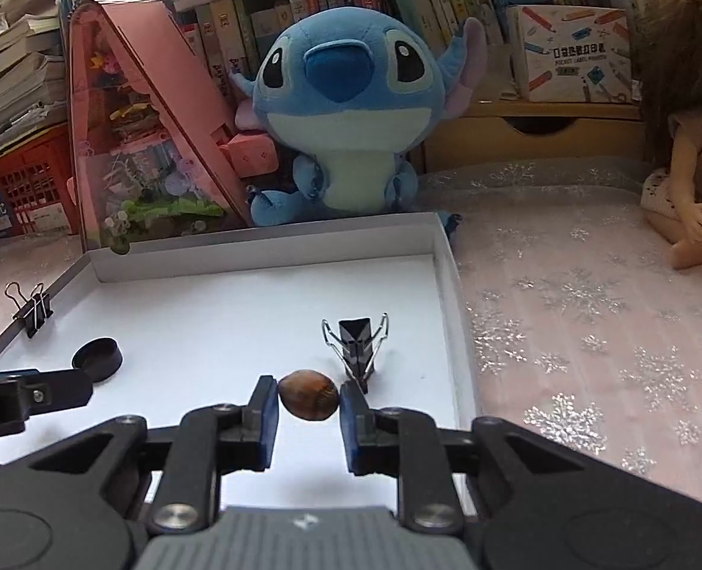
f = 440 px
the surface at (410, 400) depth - 21.1 centimetres
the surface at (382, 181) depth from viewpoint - 32.2 centimetres
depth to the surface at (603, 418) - 18.3 centimetres
